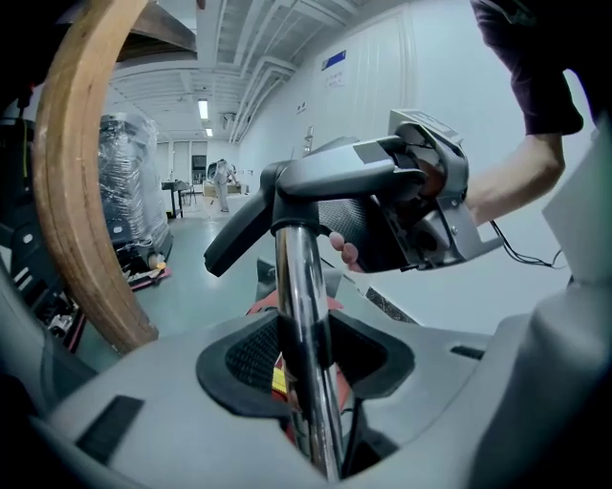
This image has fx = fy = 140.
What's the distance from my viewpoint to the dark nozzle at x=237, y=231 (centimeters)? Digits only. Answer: 12.4
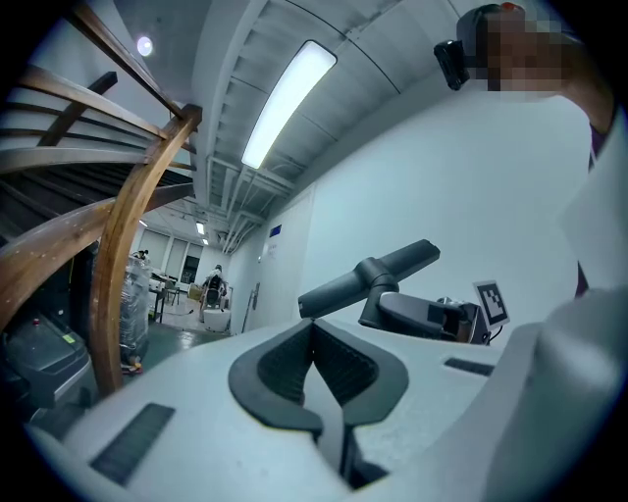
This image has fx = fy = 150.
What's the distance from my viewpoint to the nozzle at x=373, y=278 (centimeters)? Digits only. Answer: 20.0
